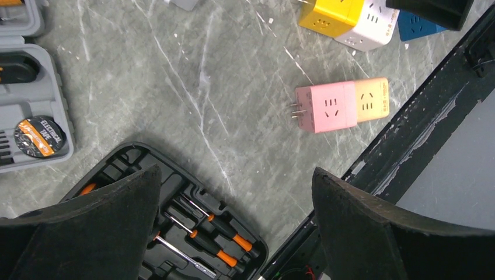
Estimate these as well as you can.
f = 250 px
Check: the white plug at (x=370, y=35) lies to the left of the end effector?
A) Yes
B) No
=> B
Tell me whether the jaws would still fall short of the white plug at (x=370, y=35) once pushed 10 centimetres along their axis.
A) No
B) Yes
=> B
